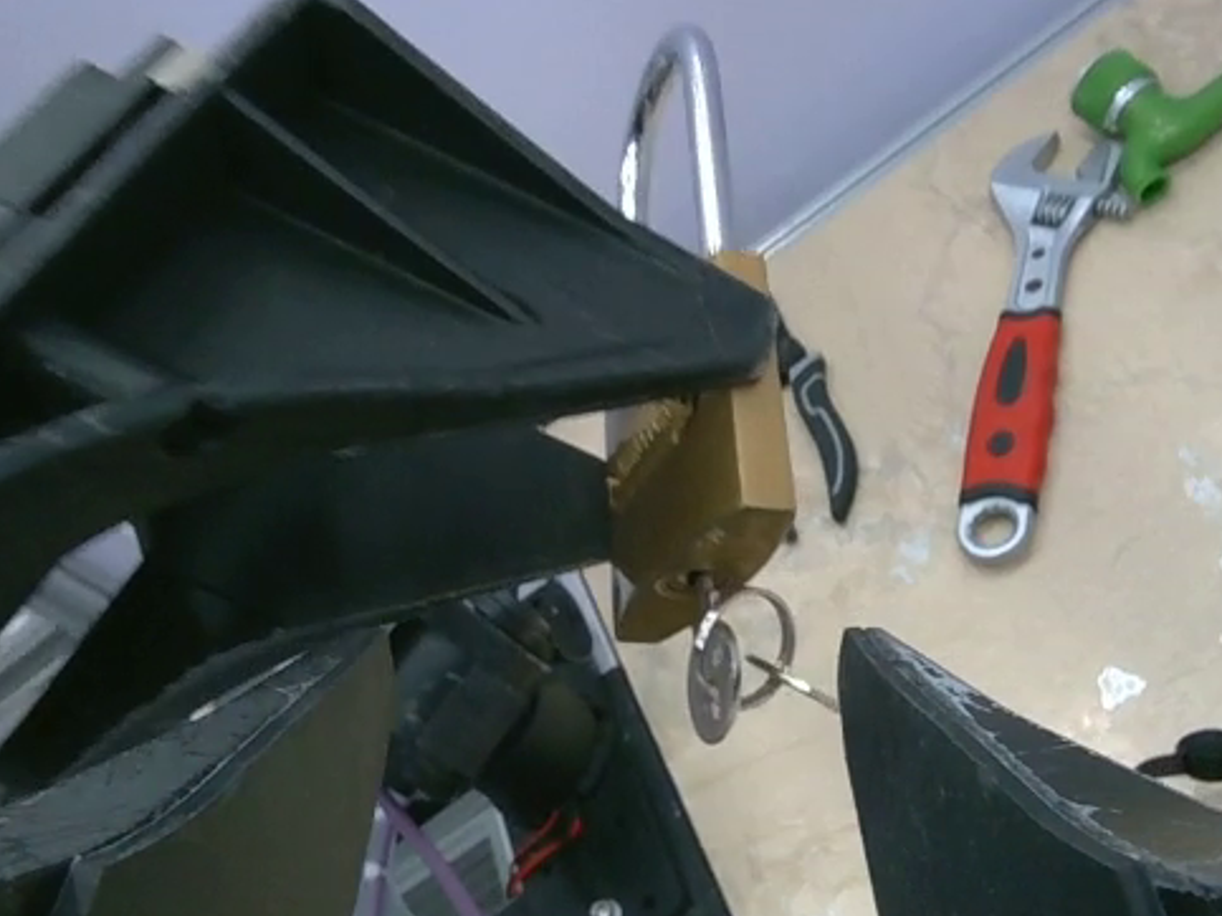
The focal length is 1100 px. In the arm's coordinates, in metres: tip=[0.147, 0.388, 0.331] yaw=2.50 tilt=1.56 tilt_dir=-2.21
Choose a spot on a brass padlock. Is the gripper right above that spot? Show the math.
Brass padlock: pixel (702, 484)
Spot straight below the gripper: below the picture
Offset right in the picture ~ 0.015 m
Offset up in the picture ~ 0.026 m
Picture right, in the arm's axes = (cos(yaw), sin(yaw)) = (cos(2.50), sin(2.50)) = (-0.801, 0.598)
Picture up, in the arm's axes = (-sin(yaw), cos(yaw)) = (-0.598, -0.801)
Move = offset right * picture right + offset up * picture up = 0.015 * (-0.801, 0.598) + 0.026 * (-0.598, -0.801) = (-0.028, -0.012) m
Target = tip + move = (0.147, 0.388) + (-0.028, -0.012) = (0.119, 0.376) m
Length of the move = sqrt((-0.028)**2 + (-0.012)**2) = 0.030 m
Lined up (within 0.02 m)? 0.030 >= 0.02, so no
